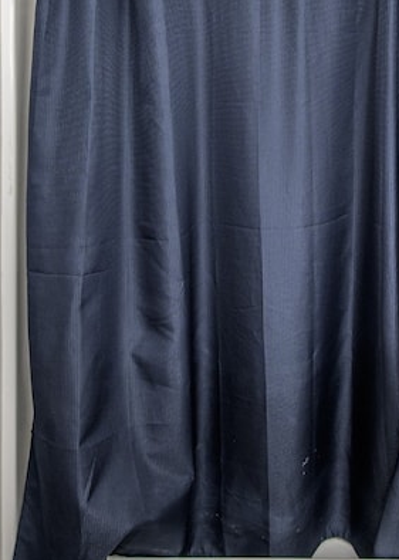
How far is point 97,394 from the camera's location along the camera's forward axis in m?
1.64

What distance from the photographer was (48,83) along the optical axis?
4.78ft

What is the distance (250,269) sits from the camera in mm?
1579

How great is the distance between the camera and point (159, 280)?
160cm

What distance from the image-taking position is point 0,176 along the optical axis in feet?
5.02

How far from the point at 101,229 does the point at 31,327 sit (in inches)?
11.2

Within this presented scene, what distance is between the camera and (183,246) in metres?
1.63

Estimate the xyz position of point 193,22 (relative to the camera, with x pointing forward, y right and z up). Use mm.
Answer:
(1482, -15, 656)

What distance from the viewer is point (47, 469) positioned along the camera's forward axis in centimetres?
162

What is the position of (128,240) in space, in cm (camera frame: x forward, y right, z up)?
(159, -18, 11)

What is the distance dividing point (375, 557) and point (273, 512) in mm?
296

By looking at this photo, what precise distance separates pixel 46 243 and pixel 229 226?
45 cm

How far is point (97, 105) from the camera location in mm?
1489

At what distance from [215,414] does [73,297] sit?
516mm

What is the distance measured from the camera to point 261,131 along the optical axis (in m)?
1.51

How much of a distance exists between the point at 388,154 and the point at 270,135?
0.29m

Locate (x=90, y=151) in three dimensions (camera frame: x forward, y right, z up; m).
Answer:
(1.49, -0.27, 0.32)

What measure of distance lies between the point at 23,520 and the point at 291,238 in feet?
3.17
